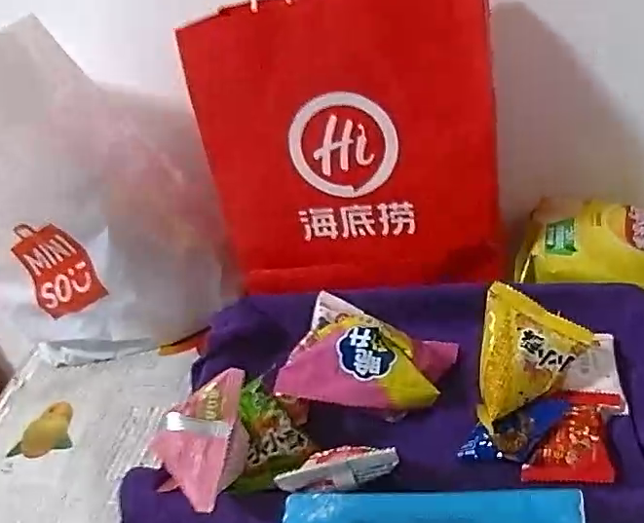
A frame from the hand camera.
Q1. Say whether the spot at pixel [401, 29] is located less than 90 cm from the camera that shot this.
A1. Yes

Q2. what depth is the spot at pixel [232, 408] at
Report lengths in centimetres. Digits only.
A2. 33.0

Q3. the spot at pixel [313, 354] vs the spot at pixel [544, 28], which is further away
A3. spot at pixel [544, 28]

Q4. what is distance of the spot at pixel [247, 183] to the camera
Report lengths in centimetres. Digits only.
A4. 48.7

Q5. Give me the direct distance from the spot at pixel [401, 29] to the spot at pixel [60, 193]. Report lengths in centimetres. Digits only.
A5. 28.6

